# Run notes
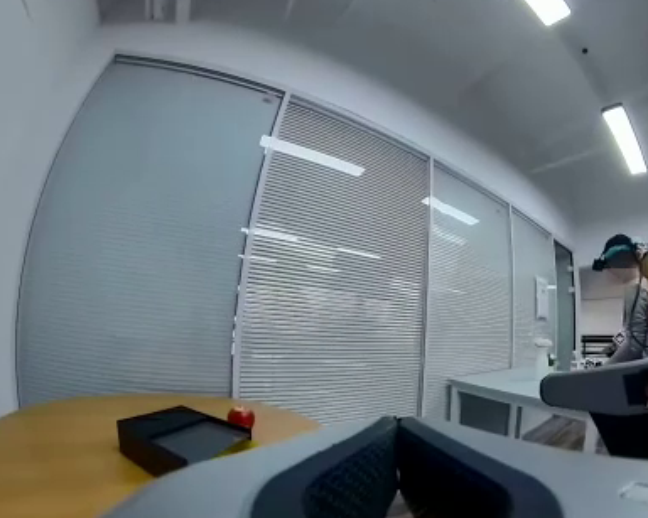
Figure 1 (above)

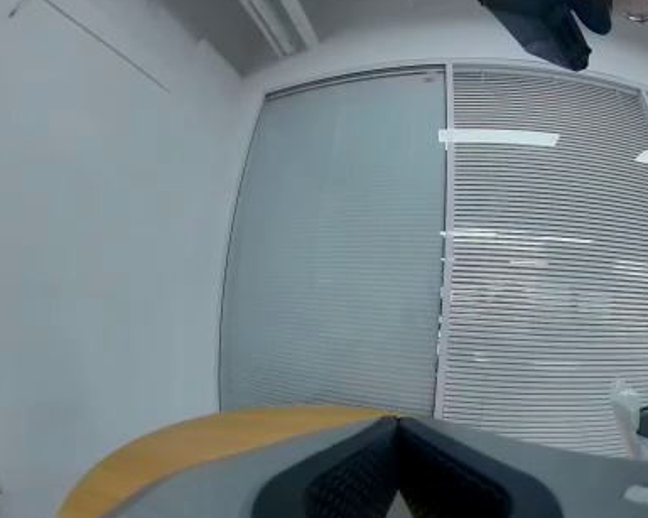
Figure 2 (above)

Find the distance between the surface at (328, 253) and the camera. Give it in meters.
Roughly 1.14 m from the viewpoint.
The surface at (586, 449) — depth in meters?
That's 0.46 m.
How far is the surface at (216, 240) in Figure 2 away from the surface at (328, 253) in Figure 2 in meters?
Roughly 0.69 m.
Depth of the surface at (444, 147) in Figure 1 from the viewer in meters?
Roughly 2.01 m from the viewpoint.
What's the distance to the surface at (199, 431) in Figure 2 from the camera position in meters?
About 0.66 m.
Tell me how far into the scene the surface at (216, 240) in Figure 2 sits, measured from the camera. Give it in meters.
The camera is 1.45 m from the surface at (216, 240) in Figure 2.
